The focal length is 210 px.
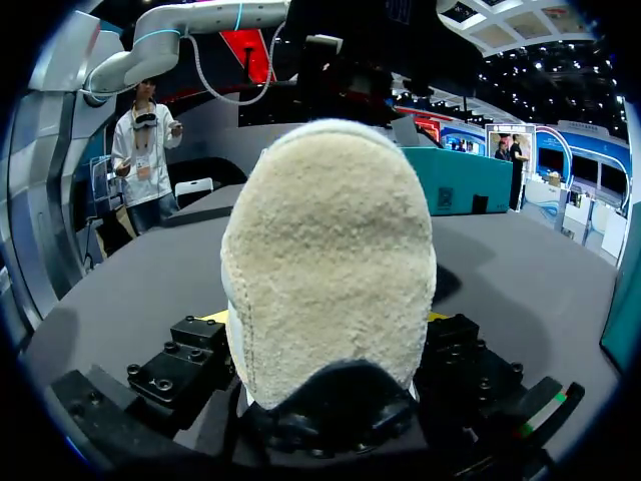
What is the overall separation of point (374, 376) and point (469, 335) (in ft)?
0.16

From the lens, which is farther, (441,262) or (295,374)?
(441,262)

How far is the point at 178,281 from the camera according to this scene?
0.20 meters

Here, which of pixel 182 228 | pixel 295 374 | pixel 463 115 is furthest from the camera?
pixel 463 115

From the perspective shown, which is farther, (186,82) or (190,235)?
(186,82)

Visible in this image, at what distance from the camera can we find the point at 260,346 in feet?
0.17

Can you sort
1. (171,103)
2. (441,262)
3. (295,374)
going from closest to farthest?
(295,374) < (441,262) < (171,103)

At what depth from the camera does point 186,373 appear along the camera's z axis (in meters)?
0.05

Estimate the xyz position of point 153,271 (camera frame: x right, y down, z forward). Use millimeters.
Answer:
(-222, 52, 211)

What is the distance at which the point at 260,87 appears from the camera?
2127 millimetres

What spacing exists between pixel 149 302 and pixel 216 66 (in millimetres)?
3871

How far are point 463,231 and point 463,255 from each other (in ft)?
0.34

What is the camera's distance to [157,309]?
0.483 ft

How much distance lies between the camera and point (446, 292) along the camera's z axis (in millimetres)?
172

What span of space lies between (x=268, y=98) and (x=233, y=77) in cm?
116.8

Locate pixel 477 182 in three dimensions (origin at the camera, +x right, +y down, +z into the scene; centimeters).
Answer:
(35.3, -11.1, 38.1)

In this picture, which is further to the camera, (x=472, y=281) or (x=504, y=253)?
(x=504, y=253)

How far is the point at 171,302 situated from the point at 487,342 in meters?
0.28

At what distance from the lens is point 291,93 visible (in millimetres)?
2210

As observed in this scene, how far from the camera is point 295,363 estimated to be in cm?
5.0

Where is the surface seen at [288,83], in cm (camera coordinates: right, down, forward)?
(-41.8, -183.9, 215.8)

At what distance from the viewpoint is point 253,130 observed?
2.29m

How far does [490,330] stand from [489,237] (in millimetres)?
235
